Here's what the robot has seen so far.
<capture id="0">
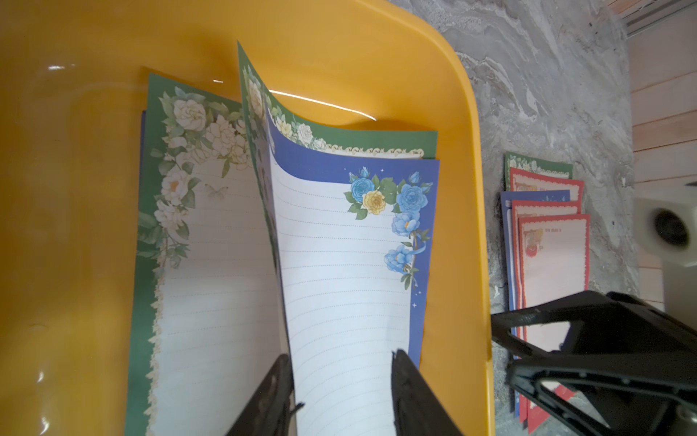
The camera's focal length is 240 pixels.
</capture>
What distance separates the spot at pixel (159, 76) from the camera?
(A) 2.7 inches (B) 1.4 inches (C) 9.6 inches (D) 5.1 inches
D
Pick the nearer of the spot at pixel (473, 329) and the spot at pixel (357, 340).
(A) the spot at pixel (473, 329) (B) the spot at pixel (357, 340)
A
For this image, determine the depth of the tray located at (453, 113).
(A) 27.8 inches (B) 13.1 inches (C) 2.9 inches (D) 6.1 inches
D
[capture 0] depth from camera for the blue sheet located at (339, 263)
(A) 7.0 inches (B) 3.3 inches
A
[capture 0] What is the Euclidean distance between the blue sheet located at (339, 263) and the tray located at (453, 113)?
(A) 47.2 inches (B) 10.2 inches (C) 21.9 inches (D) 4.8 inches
D
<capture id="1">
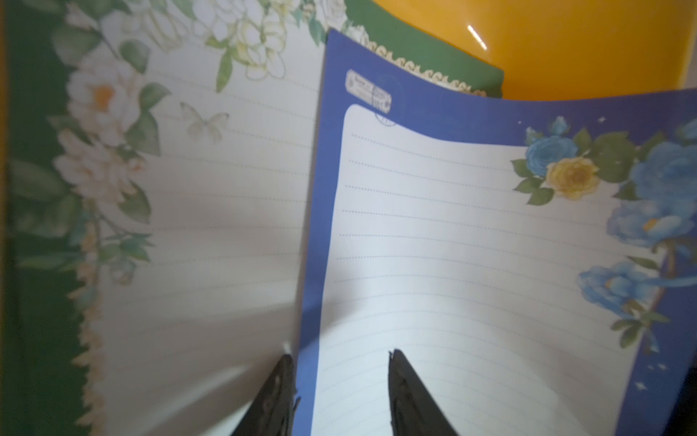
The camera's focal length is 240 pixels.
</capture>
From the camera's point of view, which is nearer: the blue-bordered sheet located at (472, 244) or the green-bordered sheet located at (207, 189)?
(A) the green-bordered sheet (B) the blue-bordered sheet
A
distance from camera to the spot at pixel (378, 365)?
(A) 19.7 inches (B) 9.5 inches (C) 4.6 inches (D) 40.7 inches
C
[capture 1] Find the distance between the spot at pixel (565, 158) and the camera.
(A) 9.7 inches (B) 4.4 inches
B
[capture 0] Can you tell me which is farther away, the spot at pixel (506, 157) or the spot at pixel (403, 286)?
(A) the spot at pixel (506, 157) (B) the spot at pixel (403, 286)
A
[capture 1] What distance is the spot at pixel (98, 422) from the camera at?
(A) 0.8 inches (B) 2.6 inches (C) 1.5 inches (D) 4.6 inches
B
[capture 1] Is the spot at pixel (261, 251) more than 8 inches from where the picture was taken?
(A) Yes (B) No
B
